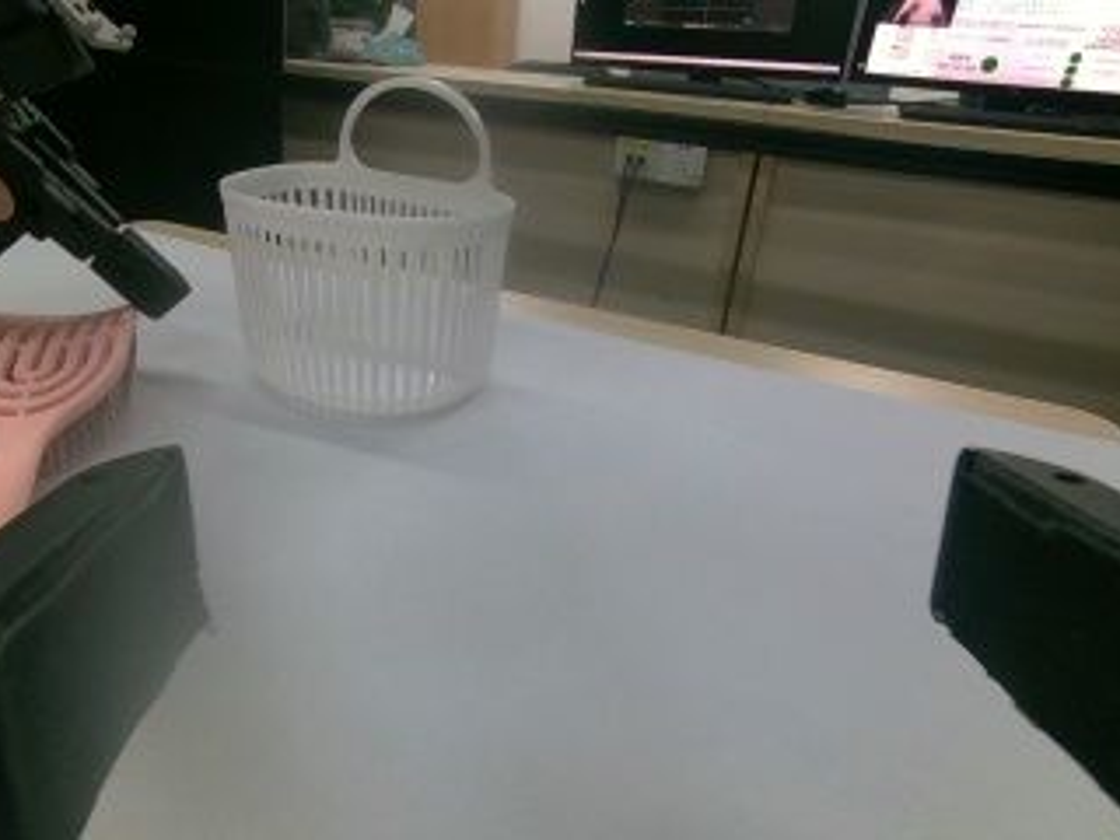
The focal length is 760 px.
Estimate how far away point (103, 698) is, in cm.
6.6
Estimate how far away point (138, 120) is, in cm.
129.7
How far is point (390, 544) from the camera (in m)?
0.27
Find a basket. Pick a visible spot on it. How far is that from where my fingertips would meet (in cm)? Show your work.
Where the fingertips would meet: at (555, 476), depth ≈ 11.2 cm
Basket: at (369, 250), depth ≈ 31.1 cm
Ahead = object depth − fingertip depth = 31.1 − 11.2 = 19.9 cm
Right of the fingertips ≈ -6.0 cm
Down from the fingertips ≈ -7.8 cm
Straight-line distance = √(ahead² + right² + down²) = √(19.9² + (-6.0)² + (-7.8)²) = 22.2 cm
